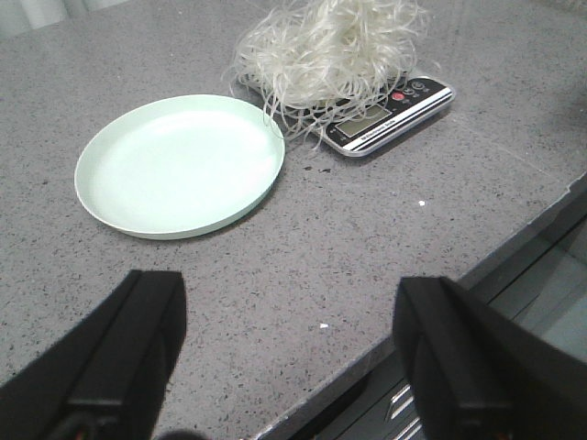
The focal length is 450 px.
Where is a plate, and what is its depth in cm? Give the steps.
Location: (182, 165)
Endpoints: (75, 188), (284, 146)
Apparent size = √((284 − 75)² + (188 − 146)²) = 213 px
Actual size ≈ 18.0 cm
Depth = focal length × actual size / apparent size = 450 × 18.0 / 213 = 38.0 cm
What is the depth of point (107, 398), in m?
0.071
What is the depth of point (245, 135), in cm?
44.2
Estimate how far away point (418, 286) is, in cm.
10.3
